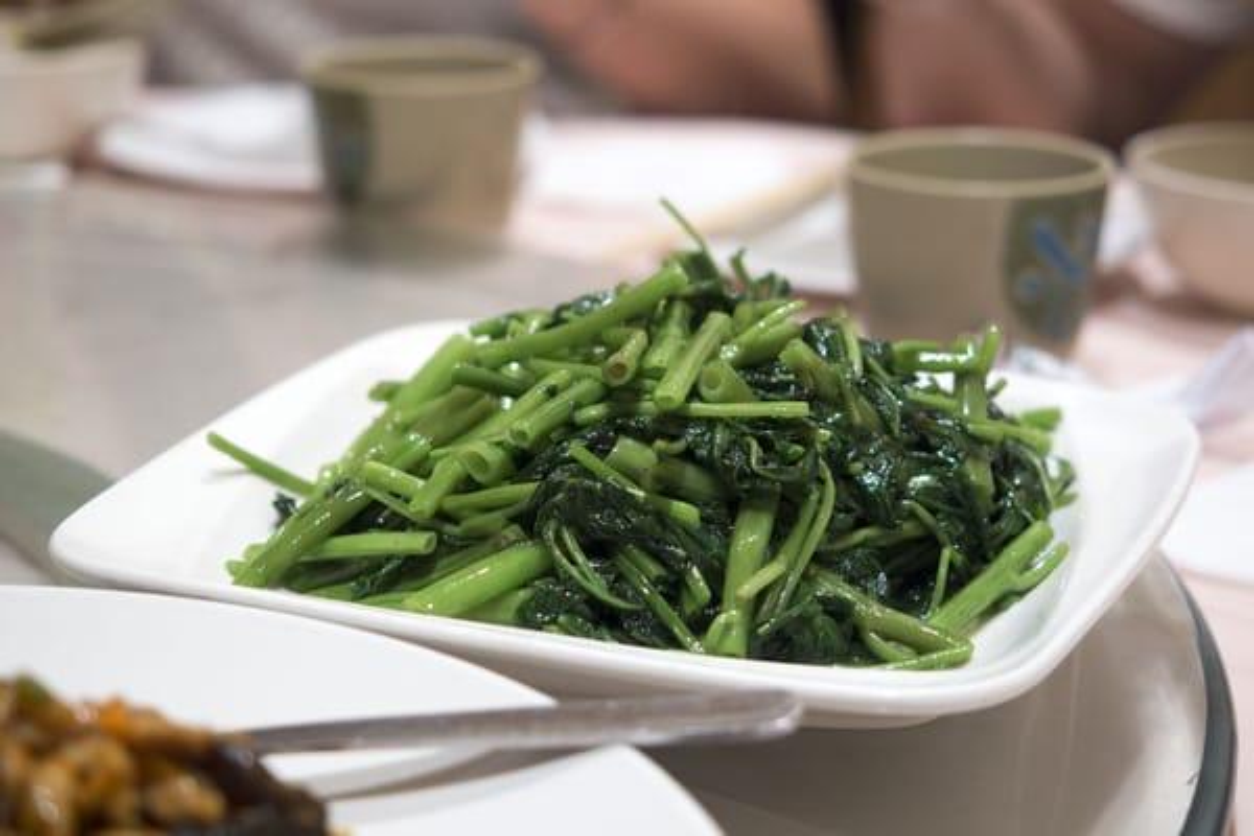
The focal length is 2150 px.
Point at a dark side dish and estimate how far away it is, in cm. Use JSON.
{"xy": [686, 481], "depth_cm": 50.3}
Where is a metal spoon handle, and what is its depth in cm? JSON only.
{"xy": [556, 724], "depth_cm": 40.7}
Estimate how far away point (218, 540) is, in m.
0.526
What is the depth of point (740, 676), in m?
0.431
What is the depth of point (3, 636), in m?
0.447
